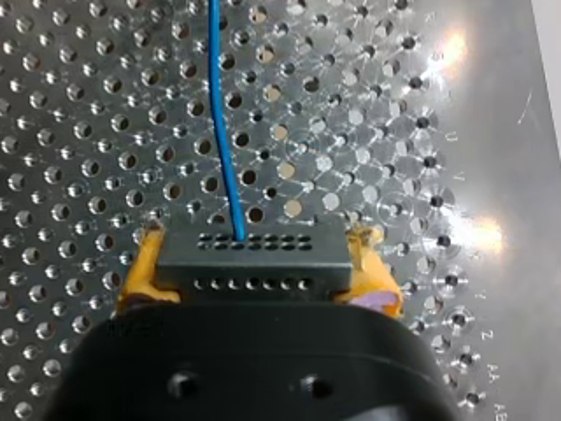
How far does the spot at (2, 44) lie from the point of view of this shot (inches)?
10.6
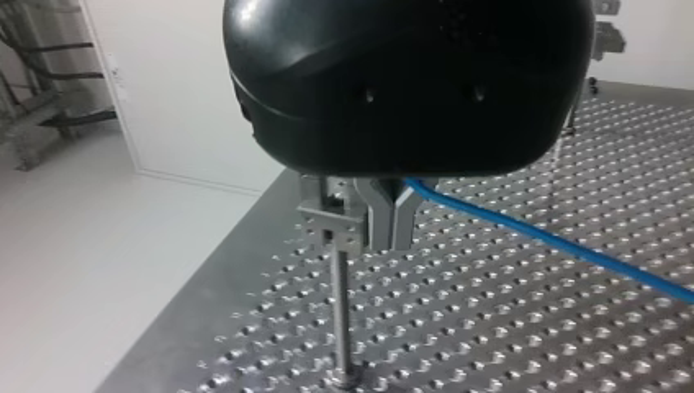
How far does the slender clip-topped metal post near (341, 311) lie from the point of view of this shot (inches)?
10.1
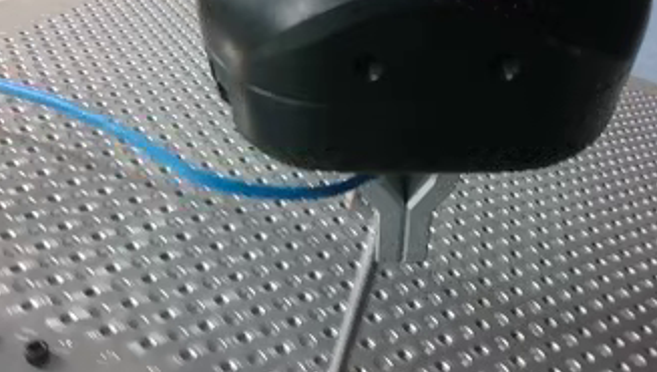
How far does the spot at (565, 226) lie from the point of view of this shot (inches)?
17.6
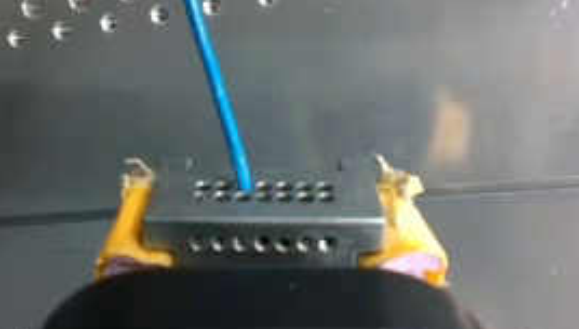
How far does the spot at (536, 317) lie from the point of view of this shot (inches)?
8.5
